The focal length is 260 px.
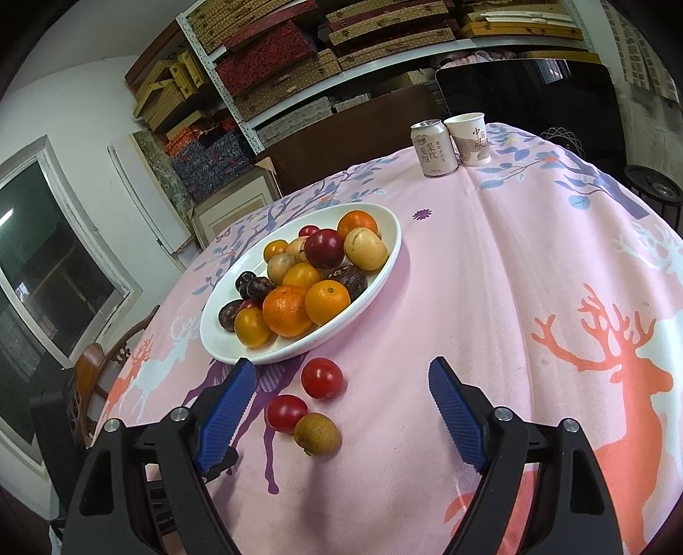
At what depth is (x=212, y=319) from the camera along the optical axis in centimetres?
29.6

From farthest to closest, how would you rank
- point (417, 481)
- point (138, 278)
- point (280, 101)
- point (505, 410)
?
point (138, 278), point (280, 101), point (417, 481), point (505, 410)

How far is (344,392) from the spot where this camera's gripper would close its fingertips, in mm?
64

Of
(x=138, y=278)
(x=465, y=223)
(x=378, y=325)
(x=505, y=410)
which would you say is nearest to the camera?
(x=505, y=410)

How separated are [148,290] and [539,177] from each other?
5.200 feet

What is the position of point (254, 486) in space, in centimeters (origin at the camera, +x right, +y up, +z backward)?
(-6.5, -14.3, -14.6)

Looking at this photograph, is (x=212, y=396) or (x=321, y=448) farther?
(x=321, y=448)

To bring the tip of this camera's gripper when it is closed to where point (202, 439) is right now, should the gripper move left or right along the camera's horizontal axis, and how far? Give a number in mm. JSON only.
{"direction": "left", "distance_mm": 43}

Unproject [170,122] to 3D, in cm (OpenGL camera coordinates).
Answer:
(-107.3, 104.9, -110.9)

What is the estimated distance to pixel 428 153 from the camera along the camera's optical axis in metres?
0.36

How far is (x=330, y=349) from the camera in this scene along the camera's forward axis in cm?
21.7

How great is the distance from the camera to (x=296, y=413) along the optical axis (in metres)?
0.16

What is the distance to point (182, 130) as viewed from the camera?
1154 millimetres

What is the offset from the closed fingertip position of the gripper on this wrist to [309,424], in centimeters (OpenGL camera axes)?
(-2.2, -4.6, -1.9)

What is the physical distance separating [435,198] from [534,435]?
1.093ft

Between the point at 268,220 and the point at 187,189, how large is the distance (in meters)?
1.27

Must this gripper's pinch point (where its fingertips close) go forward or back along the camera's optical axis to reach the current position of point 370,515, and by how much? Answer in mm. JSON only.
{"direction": "back", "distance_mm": 23}

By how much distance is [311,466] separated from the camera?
0.15 metres

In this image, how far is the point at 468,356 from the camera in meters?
0.16

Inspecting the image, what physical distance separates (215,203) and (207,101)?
710mm

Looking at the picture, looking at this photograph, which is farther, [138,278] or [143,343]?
[138,278]

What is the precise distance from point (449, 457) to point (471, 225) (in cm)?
22.9

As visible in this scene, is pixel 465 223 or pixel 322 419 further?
pixel 465 223

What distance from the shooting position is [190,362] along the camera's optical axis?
0.977ft

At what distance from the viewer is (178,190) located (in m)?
1.34

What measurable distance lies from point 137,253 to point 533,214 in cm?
158.1

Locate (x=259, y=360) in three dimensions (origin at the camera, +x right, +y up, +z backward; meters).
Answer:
(-0.065, -0.053, -0.191)
